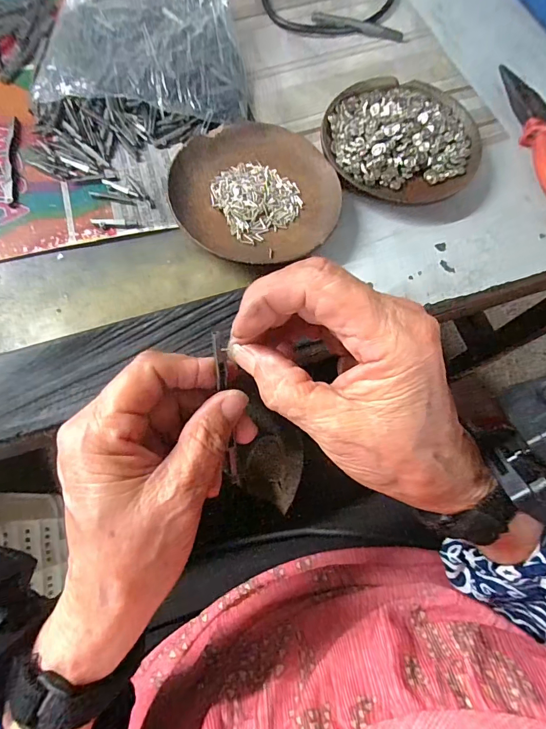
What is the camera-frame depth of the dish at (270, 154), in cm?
27.9
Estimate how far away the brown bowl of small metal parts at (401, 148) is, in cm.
30.0
